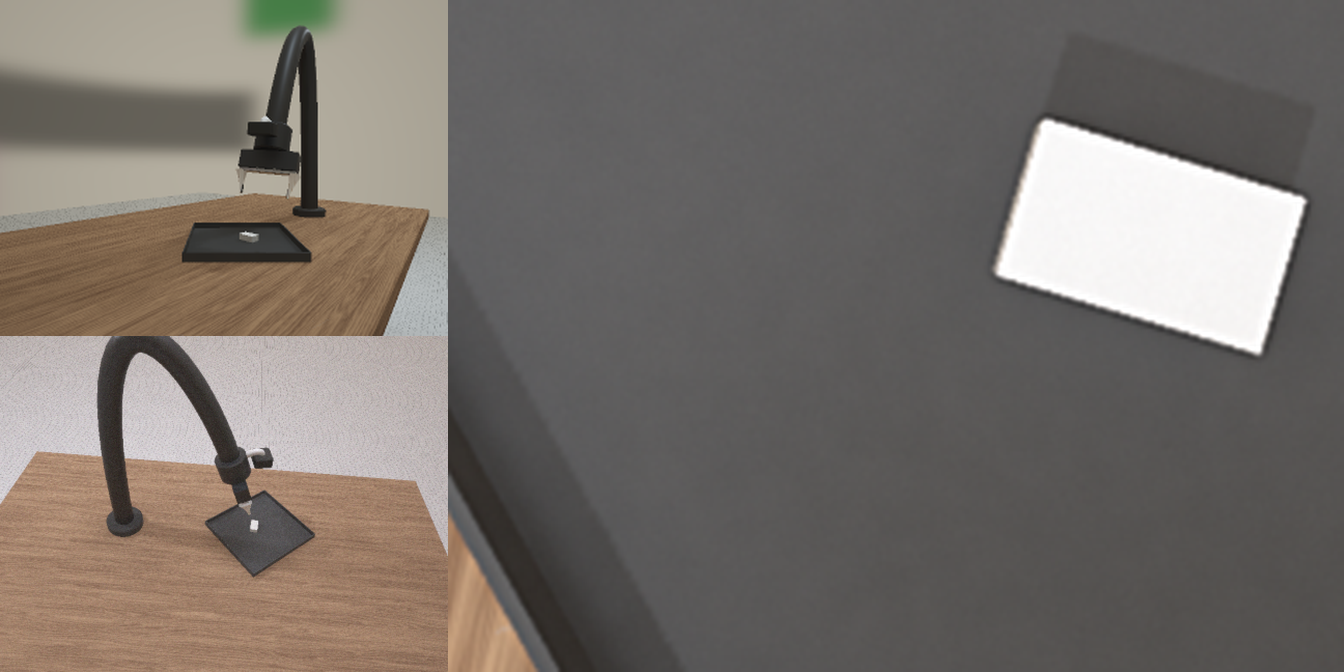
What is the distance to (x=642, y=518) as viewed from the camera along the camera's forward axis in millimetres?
194

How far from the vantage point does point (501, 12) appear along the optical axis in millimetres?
189

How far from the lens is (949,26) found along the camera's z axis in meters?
0.189

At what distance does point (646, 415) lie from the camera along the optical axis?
193 mm

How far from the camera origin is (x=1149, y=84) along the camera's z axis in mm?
189

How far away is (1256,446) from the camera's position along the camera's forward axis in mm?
192
